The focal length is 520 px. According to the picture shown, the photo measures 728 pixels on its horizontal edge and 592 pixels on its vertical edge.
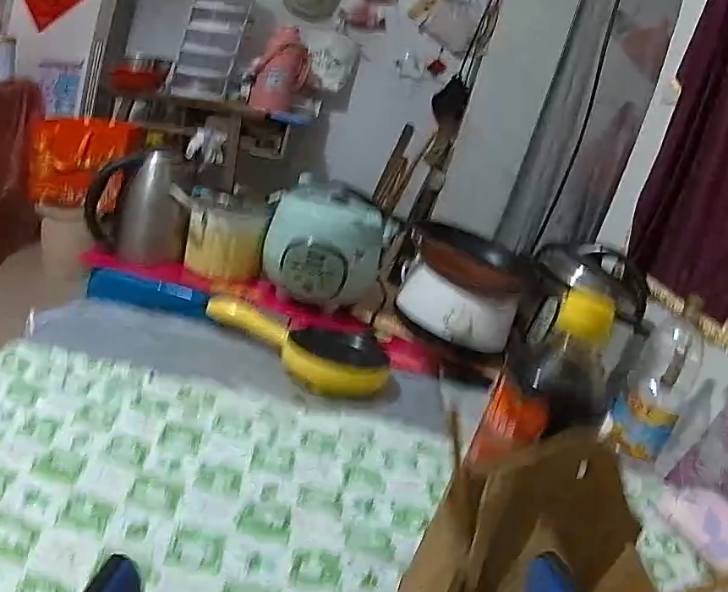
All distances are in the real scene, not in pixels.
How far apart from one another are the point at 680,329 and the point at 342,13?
200.9 centimetres

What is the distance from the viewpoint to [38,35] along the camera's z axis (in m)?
1.790

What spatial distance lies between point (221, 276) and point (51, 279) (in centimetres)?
123.7

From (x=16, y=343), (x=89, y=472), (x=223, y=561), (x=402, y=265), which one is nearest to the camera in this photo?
(x=223, y=561)

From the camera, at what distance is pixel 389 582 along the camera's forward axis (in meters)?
0.367

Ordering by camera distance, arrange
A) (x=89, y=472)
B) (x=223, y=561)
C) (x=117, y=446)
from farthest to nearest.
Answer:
(x=117, y=446)
(x=89, y=472)
(x=223, y=561)

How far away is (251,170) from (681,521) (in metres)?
2.019

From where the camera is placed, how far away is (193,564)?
0.322 metres

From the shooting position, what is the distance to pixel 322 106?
227.1 cm

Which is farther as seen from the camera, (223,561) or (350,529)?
(350,529)

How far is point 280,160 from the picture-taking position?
2.301m

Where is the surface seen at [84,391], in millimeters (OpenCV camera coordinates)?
(-300, 90, 496)

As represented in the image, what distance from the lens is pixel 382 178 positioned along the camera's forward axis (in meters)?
2.360

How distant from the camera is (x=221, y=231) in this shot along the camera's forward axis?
921mm

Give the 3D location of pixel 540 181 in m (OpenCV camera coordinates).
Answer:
(0.763, -0.529, 2.165)

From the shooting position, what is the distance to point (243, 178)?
2157mm

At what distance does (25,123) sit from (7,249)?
0.533 metres

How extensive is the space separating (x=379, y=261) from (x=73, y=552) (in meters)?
0.741

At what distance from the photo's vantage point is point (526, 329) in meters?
0.947

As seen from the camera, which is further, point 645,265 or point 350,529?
point 645,265

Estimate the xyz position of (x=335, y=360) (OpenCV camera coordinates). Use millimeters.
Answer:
(-37, 84, 674)

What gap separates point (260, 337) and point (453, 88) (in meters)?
1.802

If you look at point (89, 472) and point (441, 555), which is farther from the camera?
point (89, 472)
